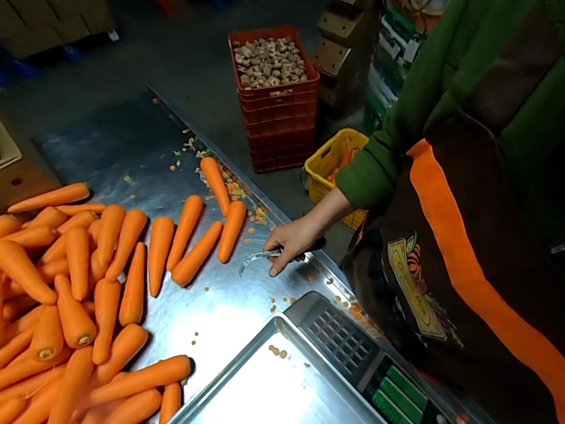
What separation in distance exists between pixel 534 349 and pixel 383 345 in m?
0.369

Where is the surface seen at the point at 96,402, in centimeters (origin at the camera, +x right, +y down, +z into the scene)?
(-30.2, 31.0, 45.1)

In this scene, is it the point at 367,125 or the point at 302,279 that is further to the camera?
the point at 367,125

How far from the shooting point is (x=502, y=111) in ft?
0.619

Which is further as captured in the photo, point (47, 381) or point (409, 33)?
point (409, 33)

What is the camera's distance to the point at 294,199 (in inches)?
67.96

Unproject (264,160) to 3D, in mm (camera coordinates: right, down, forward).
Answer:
(-113, -326, 1740)

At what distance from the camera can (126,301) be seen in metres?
0.582

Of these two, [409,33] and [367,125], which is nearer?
[409,33]

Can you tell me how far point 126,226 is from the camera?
0.669 metres

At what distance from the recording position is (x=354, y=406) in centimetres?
40.0

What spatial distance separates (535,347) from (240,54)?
68.23 inches

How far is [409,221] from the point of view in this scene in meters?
0.320

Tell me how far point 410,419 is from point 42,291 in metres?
0.714

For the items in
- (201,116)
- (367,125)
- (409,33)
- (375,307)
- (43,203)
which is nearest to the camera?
(375,307)

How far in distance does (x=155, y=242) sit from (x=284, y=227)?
1.132ft

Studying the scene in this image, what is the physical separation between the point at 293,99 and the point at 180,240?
1028mm

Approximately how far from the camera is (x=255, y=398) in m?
0.420

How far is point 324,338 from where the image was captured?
19.26 inches

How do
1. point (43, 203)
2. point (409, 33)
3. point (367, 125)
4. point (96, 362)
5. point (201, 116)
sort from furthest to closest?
point (367, 125), point (201, 116), point (409, 33), point (43, 203), point (96, 362)

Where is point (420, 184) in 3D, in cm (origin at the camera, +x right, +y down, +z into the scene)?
(13.6, -2.7, 27.3)

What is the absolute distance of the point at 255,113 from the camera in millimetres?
1429

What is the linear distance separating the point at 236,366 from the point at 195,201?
0.416 m
